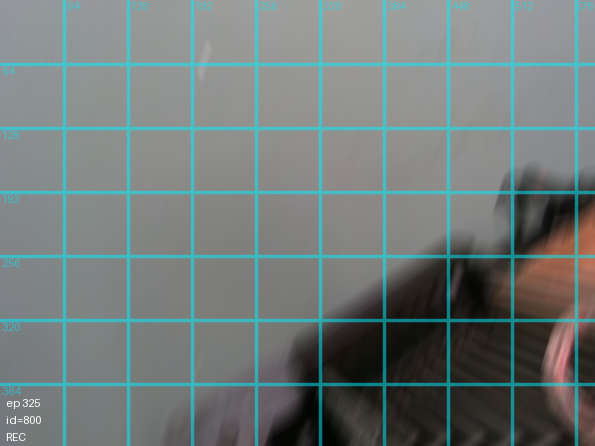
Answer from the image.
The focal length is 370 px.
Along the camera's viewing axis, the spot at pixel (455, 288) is 42 cm out.
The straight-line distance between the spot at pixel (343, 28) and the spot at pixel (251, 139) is 16 cm.
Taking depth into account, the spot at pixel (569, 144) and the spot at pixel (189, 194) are 65 cm apart.
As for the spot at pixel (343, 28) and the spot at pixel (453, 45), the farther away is the spot at pixel (453, 45).
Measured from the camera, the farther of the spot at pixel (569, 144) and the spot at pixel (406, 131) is the spot at pixel (569, 144).
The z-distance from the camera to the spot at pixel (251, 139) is 41 cm.
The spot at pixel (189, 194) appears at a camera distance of 41 cm.
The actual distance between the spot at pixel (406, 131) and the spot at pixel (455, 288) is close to 21 cm.
